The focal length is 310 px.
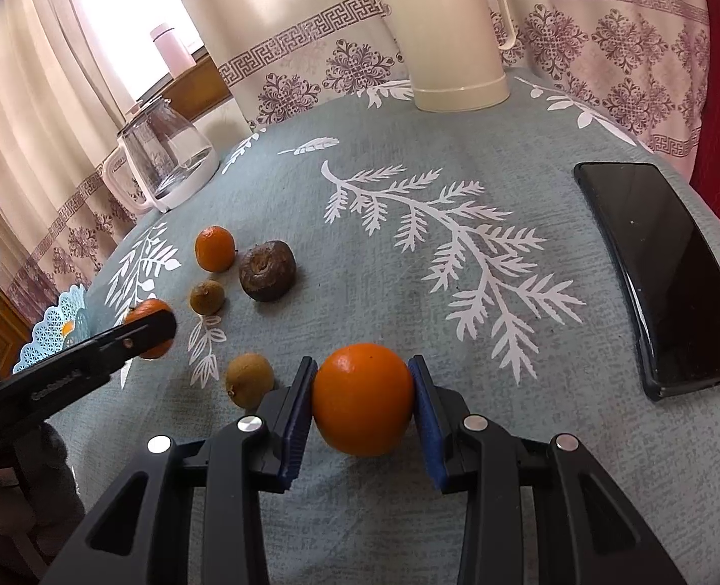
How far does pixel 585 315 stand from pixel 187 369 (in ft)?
0.780

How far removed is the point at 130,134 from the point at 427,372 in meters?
0.566

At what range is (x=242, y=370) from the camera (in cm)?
14.2

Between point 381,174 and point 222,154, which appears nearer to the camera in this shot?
point 381,174

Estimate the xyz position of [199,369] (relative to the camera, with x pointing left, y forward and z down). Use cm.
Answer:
(10.7, 18.4, 5.2)

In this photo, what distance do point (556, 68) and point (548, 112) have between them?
30.1 cm

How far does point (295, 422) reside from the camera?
0.266ft

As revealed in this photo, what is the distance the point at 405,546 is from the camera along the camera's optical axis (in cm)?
8.4

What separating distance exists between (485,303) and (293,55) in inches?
23.33

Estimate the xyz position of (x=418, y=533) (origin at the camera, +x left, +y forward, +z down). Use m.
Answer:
(-0.021, 0.087, 0.088)

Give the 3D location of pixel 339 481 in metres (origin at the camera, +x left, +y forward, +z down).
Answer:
(0.009, 0.111, 0.078)

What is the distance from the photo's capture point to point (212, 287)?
209 millimetres

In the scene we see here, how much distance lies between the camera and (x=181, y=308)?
242mm

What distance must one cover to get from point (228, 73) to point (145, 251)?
1.195ft

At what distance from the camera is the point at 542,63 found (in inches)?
14.68

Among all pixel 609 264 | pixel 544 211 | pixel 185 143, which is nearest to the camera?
pixel 609 264

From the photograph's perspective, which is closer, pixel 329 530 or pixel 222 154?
pixel 329 530

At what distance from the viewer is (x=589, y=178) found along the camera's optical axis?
152 millimetres

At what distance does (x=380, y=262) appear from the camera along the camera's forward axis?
7.20 inches

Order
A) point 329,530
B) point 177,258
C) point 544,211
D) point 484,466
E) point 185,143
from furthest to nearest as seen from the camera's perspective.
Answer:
point 185,143 → point 177,258 → point 544,211 → point 329,530 → point 484,466

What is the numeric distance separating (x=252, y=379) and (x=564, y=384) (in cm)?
14.0

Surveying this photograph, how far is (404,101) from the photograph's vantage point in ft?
1.223

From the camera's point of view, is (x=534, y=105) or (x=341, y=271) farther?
(x=534, y=105)
